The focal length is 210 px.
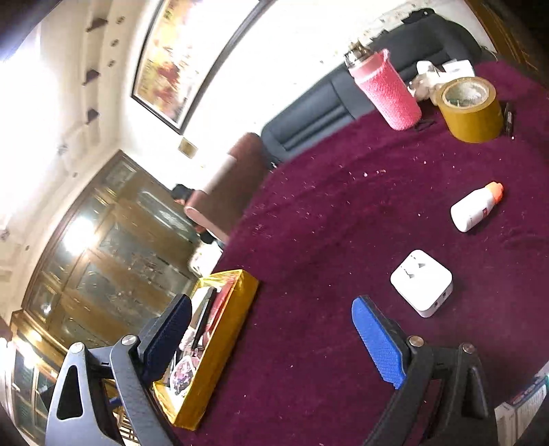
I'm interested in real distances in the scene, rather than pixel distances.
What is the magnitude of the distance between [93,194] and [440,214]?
12.308ft

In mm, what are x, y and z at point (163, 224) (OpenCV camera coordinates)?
(-1699, -182, 3013)

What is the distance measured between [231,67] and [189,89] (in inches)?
21.86

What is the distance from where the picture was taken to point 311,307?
254 mm

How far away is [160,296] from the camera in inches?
107.94

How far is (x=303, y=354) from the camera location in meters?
0.213

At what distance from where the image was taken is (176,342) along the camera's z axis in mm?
83

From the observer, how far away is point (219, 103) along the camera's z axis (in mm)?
1697

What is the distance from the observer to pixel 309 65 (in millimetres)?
1154

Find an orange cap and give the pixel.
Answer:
(495, 192)

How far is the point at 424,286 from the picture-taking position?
0.430 ft

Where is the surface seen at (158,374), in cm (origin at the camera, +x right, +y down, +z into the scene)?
(-4.6, 5.6, 6.2)

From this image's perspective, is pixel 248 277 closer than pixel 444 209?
No

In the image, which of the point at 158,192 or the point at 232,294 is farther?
the point at 158,192

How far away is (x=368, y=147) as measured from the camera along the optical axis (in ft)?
1.195

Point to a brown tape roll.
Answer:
(470, 110)

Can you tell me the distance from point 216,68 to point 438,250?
200.4cm

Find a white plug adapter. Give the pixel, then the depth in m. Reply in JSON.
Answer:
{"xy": [422, 281], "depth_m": 0.135}

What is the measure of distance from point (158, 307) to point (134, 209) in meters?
1.544

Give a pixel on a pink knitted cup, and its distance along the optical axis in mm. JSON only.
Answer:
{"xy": [388, 93], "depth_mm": 257}

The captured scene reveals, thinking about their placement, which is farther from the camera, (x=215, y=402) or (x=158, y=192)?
(x=158, y=192)
